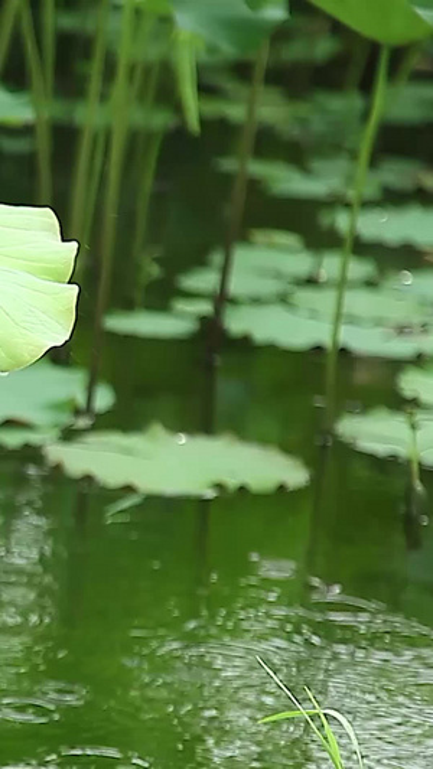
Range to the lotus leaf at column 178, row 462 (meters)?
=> 2.77 meters
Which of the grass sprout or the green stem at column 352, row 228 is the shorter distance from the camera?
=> The grass sprout
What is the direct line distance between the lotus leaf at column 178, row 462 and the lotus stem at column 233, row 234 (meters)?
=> 0.62 meters
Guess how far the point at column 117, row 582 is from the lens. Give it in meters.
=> 2.54 meters
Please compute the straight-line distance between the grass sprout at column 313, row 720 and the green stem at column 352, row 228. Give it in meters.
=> 0.83 meters
